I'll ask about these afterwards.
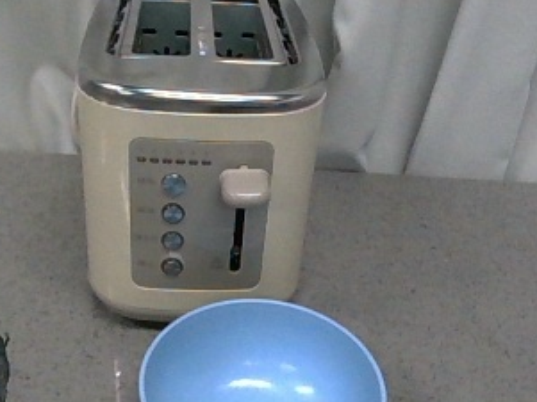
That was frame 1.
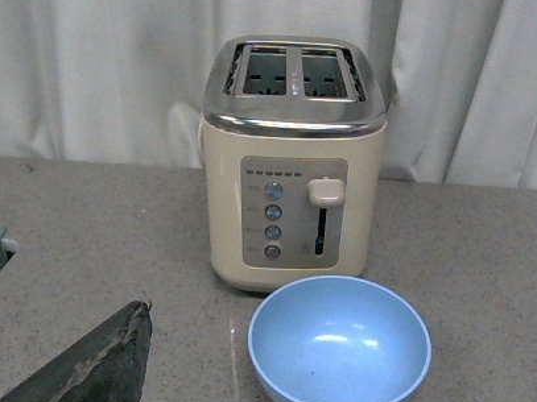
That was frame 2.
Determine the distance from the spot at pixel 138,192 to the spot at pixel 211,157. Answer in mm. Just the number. 267
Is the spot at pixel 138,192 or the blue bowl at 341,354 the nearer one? blue bowl at 341,354
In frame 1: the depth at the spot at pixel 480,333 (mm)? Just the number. 529
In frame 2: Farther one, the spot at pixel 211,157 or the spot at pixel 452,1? spot at pixel 452,1
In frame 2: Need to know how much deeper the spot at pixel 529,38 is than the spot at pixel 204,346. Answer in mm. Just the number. 130
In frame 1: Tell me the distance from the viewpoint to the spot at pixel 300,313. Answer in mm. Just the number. 445
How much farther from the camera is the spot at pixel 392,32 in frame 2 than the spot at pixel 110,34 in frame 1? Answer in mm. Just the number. 150
